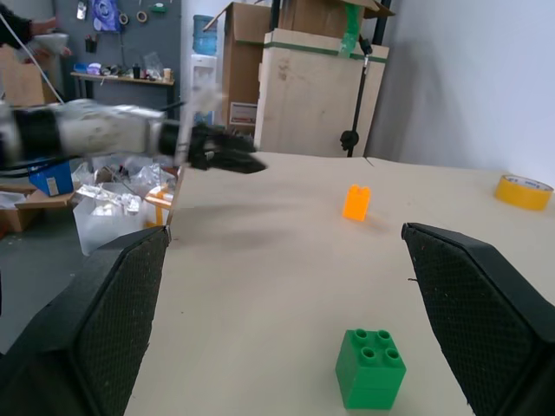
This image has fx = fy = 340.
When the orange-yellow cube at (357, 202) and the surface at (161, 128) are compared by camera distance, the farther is the orange-yellow cube at (357, 202).
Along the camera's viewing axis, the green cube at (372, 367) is 20.5cm out.
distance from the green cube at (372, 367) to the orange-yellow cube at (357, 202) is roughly 32.2cm
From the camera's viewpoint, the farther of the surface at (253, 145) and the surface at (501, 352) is the surface at (253, 145).
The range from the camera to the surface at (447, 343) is 7.9cm.
